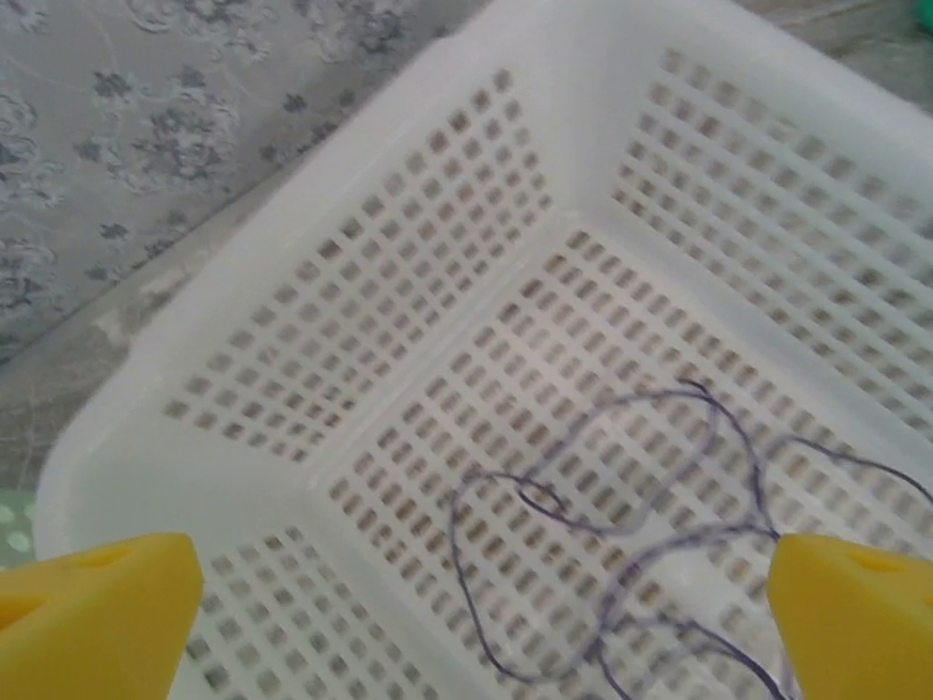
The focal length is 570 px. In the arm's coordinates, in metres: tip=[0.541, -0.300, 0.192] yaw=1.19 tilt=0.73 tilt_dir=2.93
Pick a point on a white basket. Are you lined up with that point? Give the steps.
White basket: at (604, 197)
Going straight down, the gripper lands at: (536, 531)
Offset right in the picture ≈ 0.035 m
Offset up in the picture ≈ 0.143 m
Picture right, in the arm's axes = (cos(yaw), sin(yaw)) = (cos(1.19), sin(1.19)) = (0.372, 0.928)
Picture up, in the arm's axes = (-sin(yaw), cos(yaw)) = (-0.928, 0.372)
Move = offset right × picture right + offset up × picture up = 0.035 × (0.372, 0.928) + 0.143 × (-0.928, 0.372) = (-0.120, 0.086) m
New position = tip + move = (0.541, -0.300) + (-0.120, 0.086) = (0.421, -0.214) m
Length of the move = √((-0.120)² + 0.086²) = 0.148 m
Lined up (within 0.02 m)? 0.148 ≥ 0.02, so no
